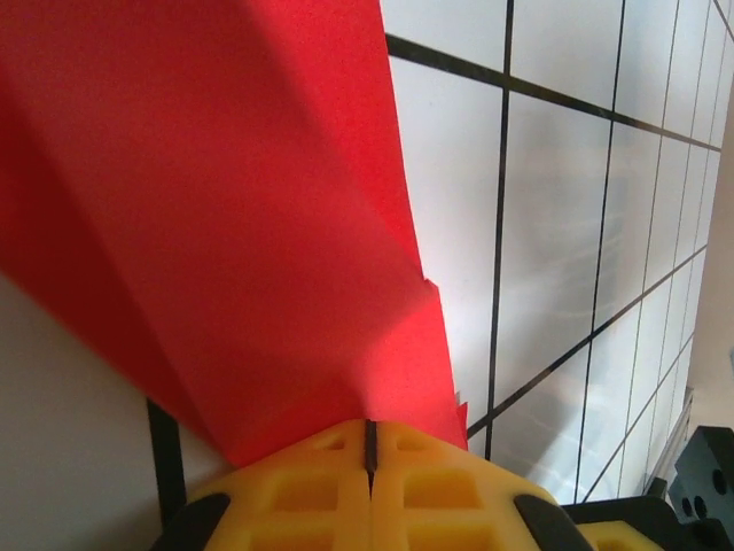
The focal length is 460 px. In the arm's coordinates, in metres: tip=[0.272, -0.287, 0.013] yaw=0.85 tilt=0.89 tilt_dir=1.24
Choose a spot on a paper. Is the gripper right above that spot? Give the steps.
Paper: pixel (229, 207)
Going straight down, the gripper lands at: (371, 443)
Offset right in the image ≈ -0.031 m
Offset up in the image ≈ 0.049 m
Image right, in the arm's axes = (cos(yaw), sin(yaw)) = (cos(0.85), sin(0.85)) = (0.660, 0.751)
Image up, in the arm's axes = (-sin(yaw), cos(yaw)) = (-0.751, 0.660)
Move = offset right * image right + offset up * image up = -0.031 * (0.660, 0.751) + 0.049 * (-0.751, 0.660) = (-0.057, 0.009) m
Target = tip + move = (0.272, -0.287) + (-0.057, 0.009) = (0.215, -0.278) m
Length of the move = sqrt((-0.057)^2 + 0.009^2) = 0.058 m
Lined up (within 0.02 m)? 0.058 >= 0.02, so no
